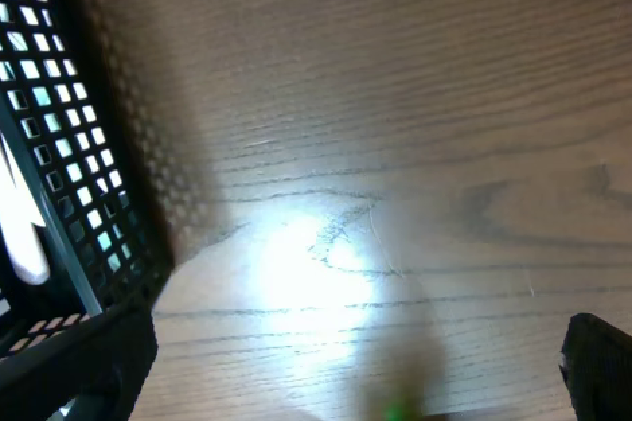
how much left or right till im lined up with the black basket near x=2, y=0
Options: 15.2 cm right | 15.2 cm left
15.2 cm left
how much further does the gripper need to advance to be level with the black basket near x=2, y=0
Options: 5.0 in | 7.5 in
5.0 in
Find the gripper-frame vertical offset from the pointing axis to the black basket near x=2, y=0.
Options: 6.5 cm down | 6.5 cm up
6.5 cm up
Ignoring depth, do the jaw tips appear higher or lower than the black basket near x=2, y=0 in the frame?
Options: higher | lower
lower
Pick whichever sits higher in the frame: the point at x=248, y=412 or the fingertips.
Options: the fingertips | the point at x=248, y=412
the fingertips
